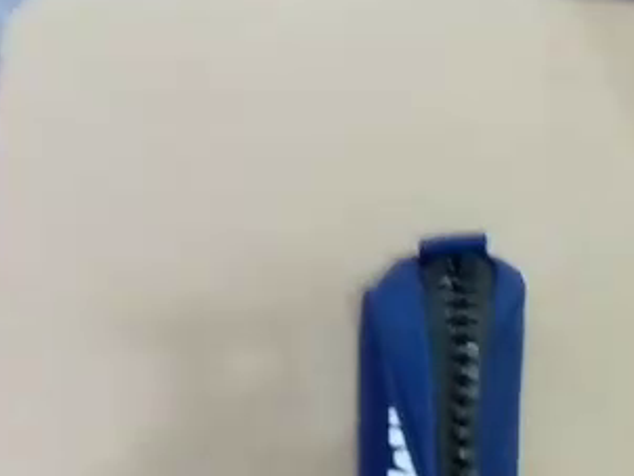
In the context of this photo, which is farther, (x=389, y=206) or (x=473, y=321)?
(x=389, y=206)

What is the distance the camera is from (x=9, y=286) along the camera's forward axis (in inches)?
14.80

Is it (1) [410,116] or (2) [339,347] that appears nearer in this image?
(2) [339,347]

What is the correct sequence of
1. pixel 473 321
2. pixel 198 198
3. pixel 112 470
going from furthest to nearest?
pixel 198 198
pixel 112 470
pixel 473 321

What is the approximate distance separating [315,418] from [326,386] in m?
0.016

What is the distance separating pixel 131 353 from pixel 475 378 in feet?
0.584

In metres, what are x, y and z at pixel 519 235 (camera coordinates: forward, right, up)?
(0.397, 0.108, 0.002)

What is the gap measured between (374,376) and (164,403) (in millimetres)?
104

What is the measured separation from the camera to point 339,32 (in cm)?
42.3

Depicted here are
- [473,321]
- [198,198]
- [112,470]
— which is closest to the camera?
[473,321]

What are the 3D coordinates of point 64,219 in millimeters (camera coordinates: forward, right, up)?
(386, -132, 12)

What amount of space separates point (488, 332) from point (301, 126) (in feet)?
0.545

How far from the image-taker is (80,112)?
0.402 m

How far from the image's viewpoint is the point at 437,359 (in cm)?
28.3

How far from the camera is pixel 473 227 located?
0.396 metres

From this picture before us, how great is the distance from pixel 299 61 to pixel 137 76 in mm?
89

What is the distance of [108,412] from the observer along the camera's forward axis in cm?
36.1

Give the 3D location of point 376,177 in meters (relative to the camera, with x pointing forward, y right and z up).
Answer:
(0.401, 0.031, 0.032)

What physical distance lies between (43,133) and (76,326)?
109 mm

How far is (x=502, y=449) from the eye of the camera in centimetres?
31.8

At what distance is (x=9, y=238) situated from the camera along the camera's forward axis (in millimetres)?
382

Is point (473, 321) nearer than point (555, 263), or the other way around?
point (473, 321)

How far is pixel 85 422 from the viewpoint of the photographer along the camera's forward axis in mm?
359
